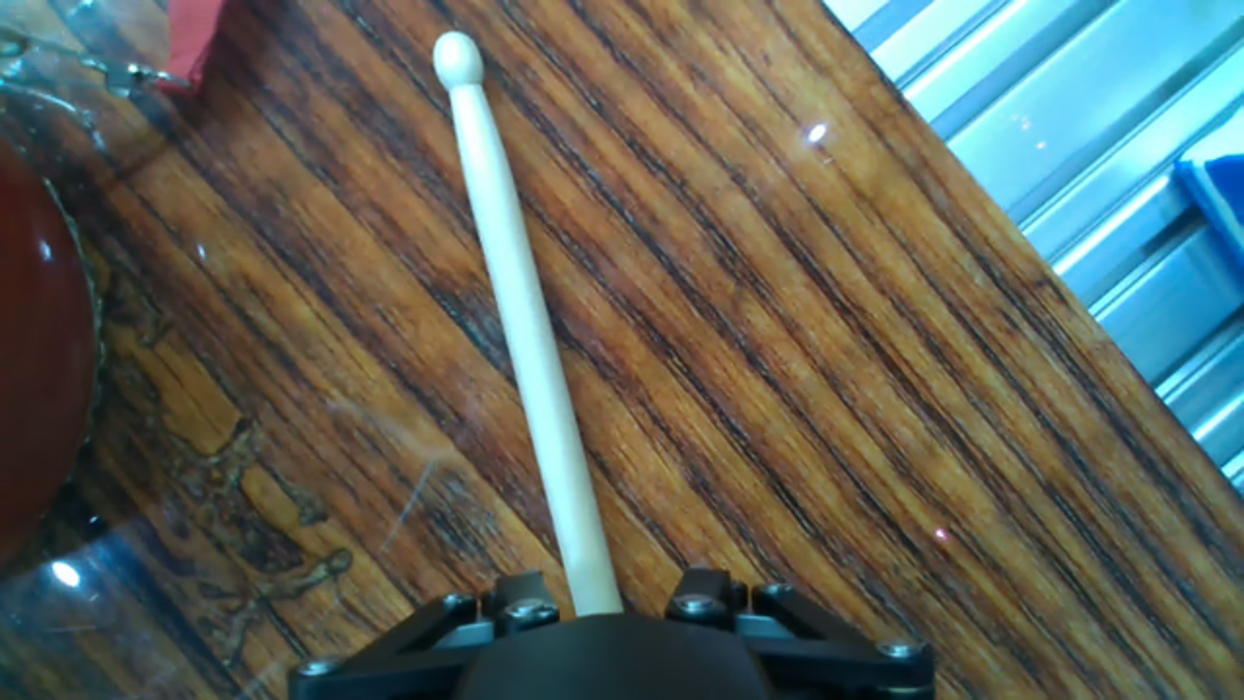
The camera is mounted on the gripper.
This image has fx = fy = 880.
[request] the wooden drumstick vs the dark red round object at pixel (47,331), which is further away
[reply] wooden drumstick
